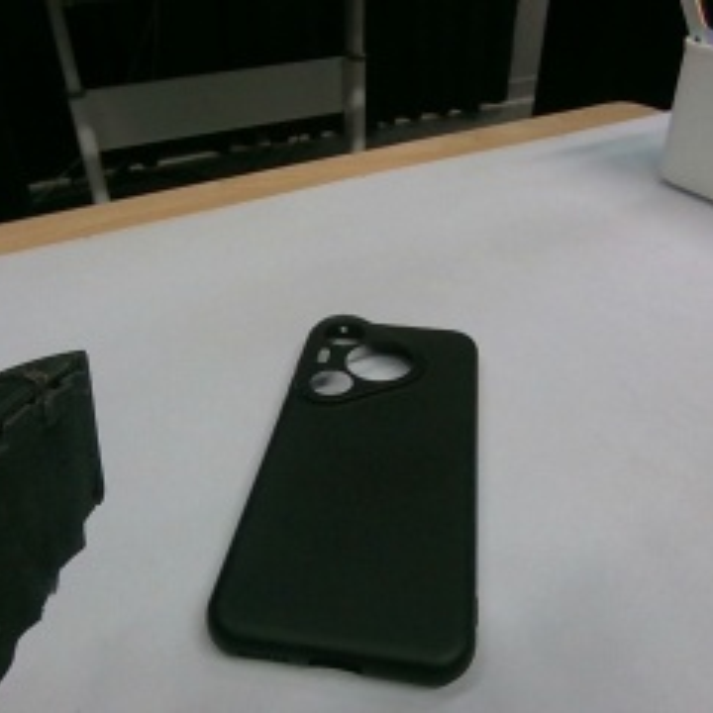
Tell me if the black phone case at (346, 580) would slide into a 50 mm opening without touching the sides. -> No.
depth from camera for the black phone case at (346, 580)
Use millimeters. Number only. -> 192
